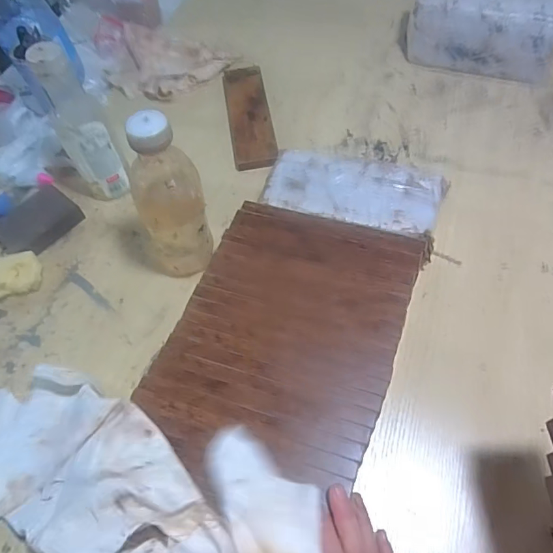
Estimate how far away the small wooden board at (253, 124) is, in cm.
70.0
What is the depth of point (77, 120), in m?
0.536
